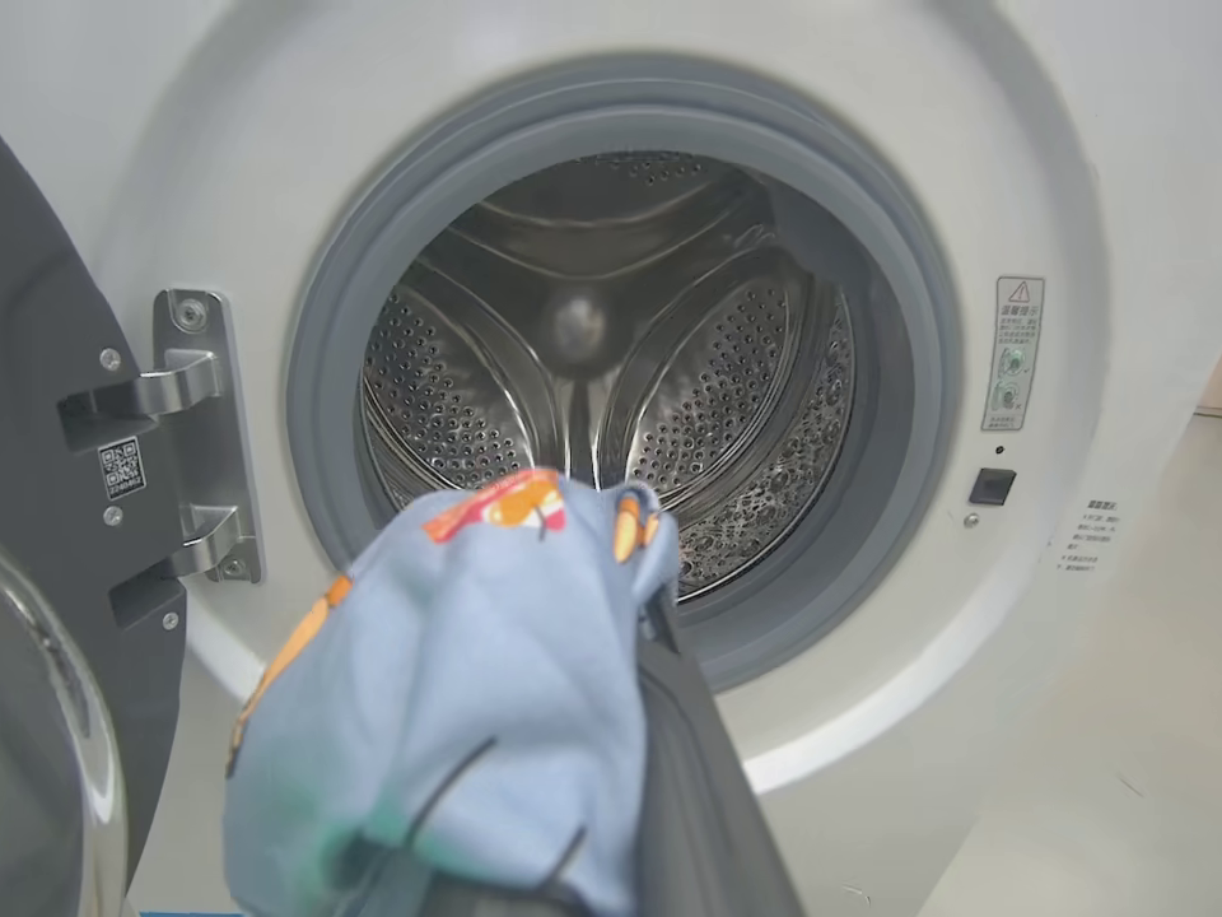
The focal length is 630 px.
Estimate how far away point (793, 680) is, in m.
0.369
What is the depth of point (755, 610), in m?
0.369
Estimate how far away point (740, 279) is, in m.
0.544
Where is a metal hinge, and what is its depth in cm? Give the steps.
Pixel: (181, 392)
Edge pixels: (154, 300), (192, 573)
Apparent size = √((192 - 154)² + (573 - 300)²) = 276 px
Actual size ≈ 10.6 cm
Depth = focal length · actual size / apparent size = 630 · 10.6 / 276 = 24.2 cm
